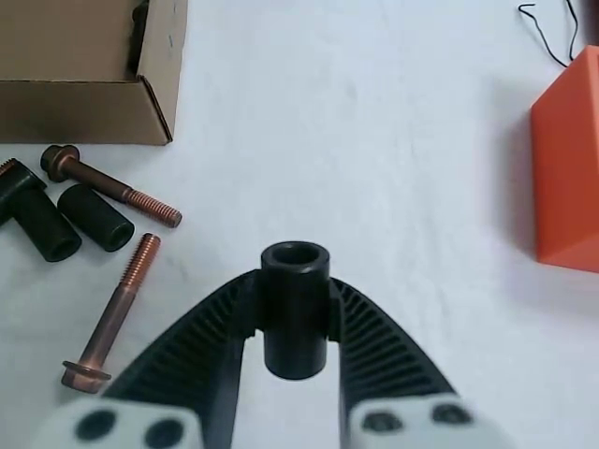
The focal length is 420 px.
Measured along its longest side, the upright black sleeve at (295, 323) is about 0.04 m.
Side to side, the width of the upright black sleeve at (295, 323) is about 0.02 m.
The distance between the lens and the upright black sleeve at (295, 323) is 0.13 m.
